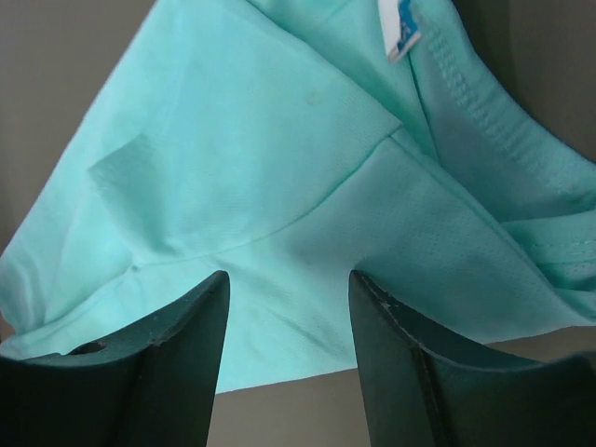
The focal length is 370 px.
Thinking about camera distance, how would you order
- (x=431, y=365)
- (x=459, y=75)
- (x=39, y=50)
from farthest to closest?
(x=39, y=50), (x=459, y=75), (x=431, y=365)

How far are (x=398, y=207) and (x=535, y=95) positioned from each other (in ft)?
0.183

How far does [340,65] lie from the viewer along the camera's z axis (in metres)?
0.139

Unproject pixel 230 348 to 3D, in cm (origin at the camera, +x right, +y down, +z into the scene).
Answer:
(-3.5, 6.4, 19.0)

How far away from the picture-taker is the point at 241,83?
156mm

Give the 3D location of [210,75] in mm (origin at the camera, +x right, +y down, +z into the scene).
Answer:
(-39, -67, 162)

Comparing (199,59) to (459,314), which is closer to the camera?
(459,314)

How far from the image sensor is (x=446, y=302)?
5.20 inches

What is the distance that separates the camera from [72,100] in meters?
0.272

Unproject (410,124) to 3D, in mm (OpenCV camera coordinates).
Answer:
(40, -37, 131)

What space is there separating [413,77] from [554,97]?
44mm

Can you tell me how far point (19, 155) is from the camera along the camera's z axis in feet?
1.143

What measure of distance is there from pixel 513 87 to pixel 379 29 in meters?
0.050

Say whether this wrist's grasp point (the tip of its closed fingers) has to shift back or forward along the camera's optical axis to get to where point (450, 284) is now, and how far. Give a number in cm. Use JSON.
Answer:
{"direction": "back", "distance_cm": 1.9}

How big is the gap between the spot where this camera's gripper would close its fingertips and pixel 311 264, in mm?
12

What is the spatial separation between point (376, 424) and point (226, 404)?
167 millimetres

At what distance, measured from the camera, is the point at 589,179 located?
0.362 feet

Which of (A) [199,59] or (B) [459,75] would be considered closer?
(B) [459,75]

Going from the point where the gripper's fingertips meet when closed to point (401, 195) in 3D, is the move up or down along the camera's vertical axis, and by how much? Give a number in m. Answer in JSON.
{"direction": "up", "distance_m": 0.031}

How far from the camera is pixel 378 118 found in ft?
0.431

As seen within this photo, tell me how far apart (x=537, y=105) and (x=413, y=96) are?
0.039 metres

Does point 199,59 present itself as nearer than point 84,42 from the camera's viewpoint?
Yes

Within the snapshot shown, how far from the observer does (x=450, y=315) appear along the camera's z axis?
13.2cm

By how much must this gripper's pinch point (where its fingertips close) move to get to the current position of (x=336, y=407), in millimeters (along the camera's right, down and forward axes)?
(24, 73, 39)

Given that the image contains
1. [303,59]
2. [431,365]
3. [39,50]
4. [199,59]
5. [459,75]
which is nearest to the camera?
[431,365]

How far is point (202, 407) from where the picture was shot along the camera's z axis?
4.07 inches
